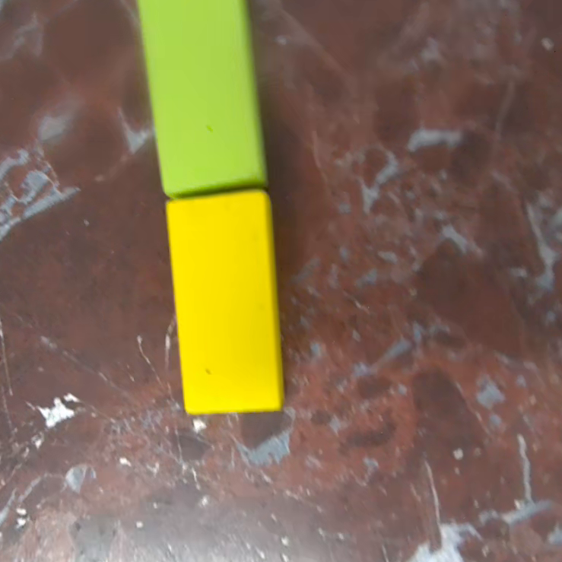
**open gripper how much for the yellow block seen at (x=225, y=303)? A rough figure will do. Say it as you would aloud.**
Three centimetres.

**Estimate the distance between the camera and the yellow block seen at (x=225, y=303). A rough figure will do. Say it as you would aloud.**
Fifteen centimetres.

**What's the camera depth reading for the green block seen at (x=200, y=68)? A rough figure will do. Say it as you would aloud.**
Fifteen centimetres.

